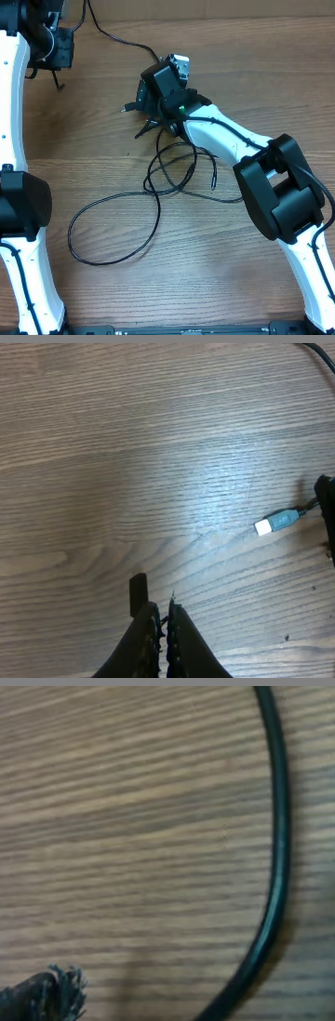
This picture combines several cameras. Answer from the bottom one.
> Estimate depth: point (x=306, y=1002). Round it. Reply in plain English.
Depth: 11 centimetres.
> Say which is nearer to the lens: point (x=12, y=969) or point (x=283, y=693). Reply in plain English.
The closer one is point (x=283, y=693).
> How far apart, point to point, are point (x=125, y=719) and point (x=110, y=883)? Round it. Reply in plain English.
About 5 centimetres.
> Is point (x=125, y=719) farther from the camera than point (x=149, y=994), or is it the other way around? Reply in plain English.
Point (x=125, y=719), it's more distant.
> Where along the depth axis is point (x=110, y=883), counting from the camera? Round it. Reply in plain English.
14 centimetres.
